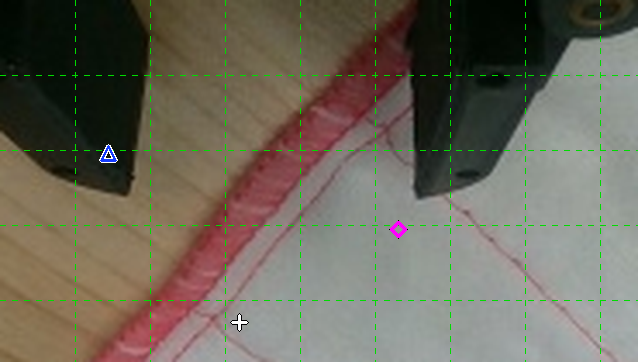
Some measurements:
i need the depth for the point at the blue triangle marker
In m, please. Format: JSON {"answer_m": 0.088}
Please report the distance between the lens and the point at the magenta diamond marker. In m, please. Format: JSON {"answer_m": 0.127}
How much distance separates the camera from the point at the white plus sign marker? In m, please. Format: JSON {"answer_m": 0.138}
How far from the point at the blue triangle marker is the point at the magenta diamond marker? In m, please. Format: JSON {"answer_m": 0.056}
